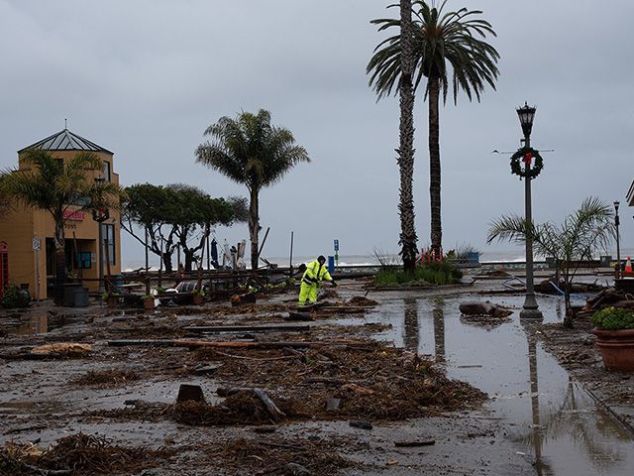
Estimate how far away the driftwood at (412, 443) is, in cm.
712.5
